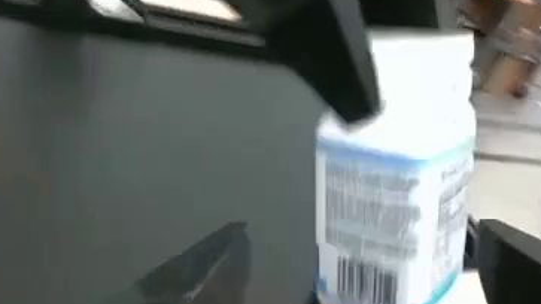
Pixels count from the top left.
The planar move that aligns the end effector with the white bottle at (x=394, y=161) is 10 millimetres right and 11 millimetres up.
The white bottle at (x=394, y=161) sits 124 millimetres from the camera.
